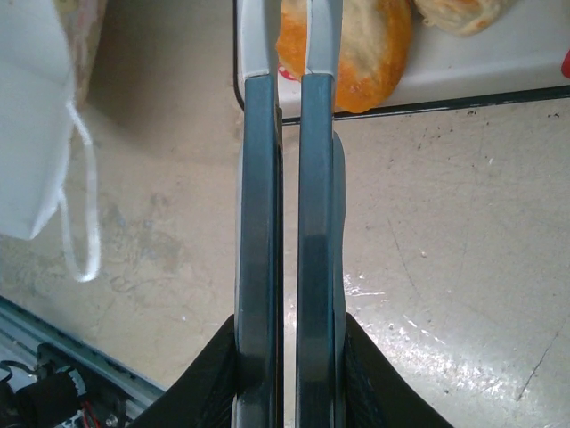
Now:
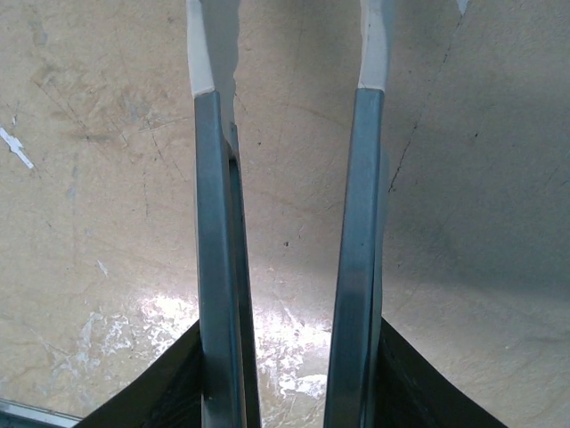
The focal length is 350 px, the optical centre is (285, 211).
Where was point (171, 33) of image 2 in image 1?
[368, 237]
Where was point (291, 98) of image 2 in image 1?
[455, 296]
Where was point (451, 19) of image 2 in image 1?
out of view
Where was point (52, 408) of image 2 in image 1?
out of view
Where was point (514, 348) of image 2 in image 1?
out of view
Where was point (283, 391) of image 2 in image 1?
out of view
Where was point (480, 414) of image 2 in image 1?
on the gripper
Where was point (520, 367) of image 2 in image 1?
out of view
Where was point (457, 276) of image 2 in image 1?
out of view
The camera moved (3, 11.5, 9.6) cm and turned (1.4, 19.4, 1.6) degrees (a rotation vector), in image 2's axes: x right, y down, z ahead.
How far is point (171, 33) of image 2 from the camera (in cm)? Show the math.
Same point in image 1: (368, 237)
Lens distortion: small
With the camera's turn undone = (368, 237) rotated by (-1.4, -19.4, -1.6) degrees = (249, 244)
Parallax in y = 244 - 33 = 211 px
Pixels from centre = 244 - 211 = 33 px
Depth = (focal length * move down - pixels from centre * move ahead) / parallax = (350 * 11.5 - 33 * 9.6) / 211 = (4025 - 316.8) / 211 = 3708.2 / 211 = 17.6 cm
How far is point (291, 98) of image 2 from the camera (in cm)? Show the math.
Same point in image 1: (455, 296)
Lens distortion: small
With the camera's turn undone = (455, 296) rotated by (-1.4, -19.4, -1.6) degrees = (328, 294)
Parallax in y = 294 - 98 = 196 px
Pixels from centre = 294 - 211 = 83 px
Depth = (focal length * move down - pixels from centre * move ahead) / parallax = (350 * 11.5 - 83 * 9.6) / 196 = (4025 - 796.8) / 196 = 3228.2 / 196 = 16.5 cm
